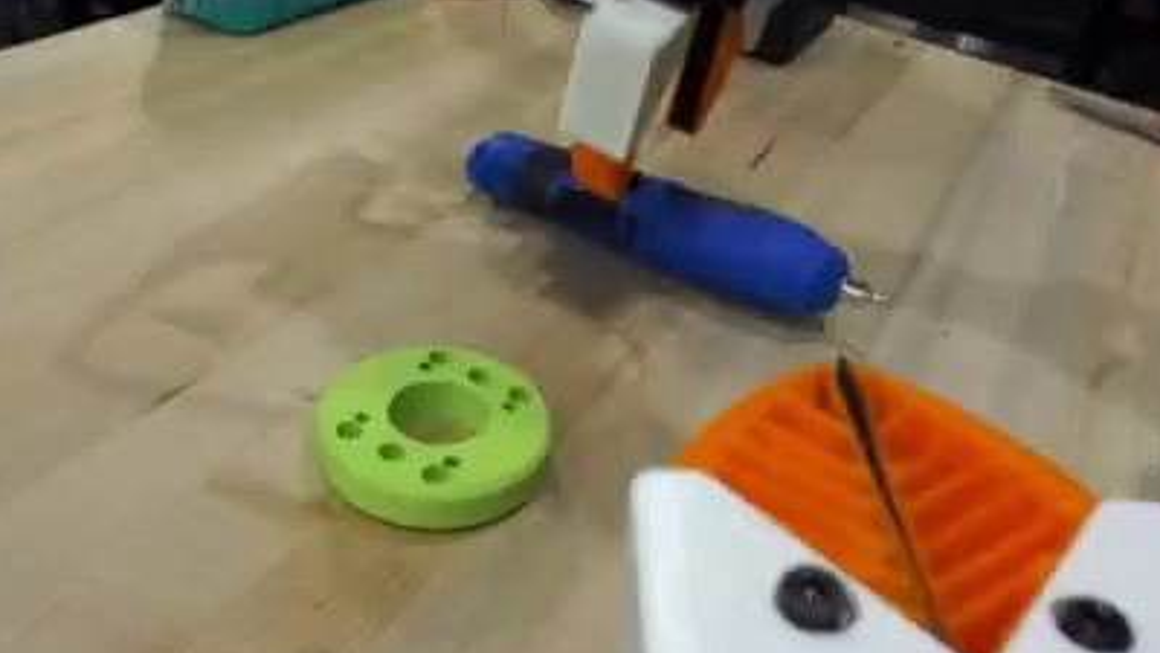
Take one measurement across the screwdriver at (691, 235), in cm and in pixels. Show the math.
True size ~ 23.3 cm
Opposite edges: (469, 161), (879, 298)
Size in the image = sqrt((879 - 469)**2 + (298 - 161)**2) = 432 px
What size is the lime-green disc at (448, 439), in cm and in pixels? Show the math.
True size ~ 8.6 cm
Opposite edges: (317, 439), (549, 439)
Size in the image = 549 - 317 = 232 px
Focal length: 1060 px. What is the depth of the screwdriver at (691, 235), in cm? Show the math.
Depth = focal length * true size / size in the image = 1060 * 23.3 / 432 = 57.2 cm
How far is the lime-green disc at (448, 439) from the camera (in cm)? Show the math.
Depth = focal length * true size / size in the image = 1060 * 8.6 / 232 = 39.3 cm
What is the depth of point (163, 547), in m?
0.361
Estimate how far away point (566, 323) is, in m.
0.504
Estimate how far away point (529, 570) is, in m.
0.376
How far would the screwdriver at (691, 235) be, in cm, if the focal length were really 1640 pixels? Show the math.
Depth = focal length * true size / size in the image = 1640 * 23.3 / 432 = 88.5 cm
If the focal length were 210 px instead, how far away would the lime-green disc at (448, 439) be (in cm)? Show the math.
Depth = focal length * true size / size in the image = 210 * 8.6 / 232 = 7.8 cm
